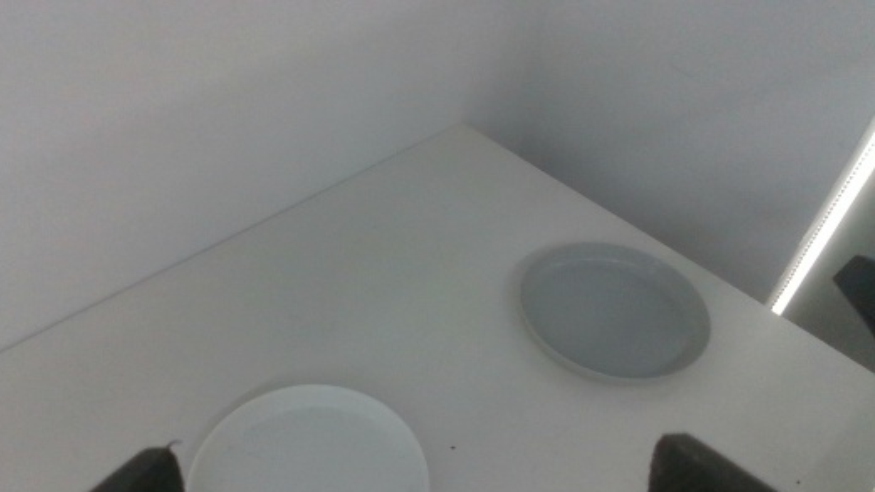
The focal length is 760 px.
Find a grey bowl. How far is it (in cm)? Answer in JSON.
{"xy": [613, 311], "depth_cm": 75.3}
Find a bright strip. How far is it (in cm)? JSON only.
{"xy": [850, 180], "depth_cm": 81.0}
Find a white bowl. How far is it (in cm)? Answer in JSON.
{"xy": [308, 489], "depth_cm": 61.0}
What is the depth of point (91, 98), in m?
0.614
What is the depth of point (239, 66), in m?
0.693
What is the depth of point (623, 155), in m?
1.000
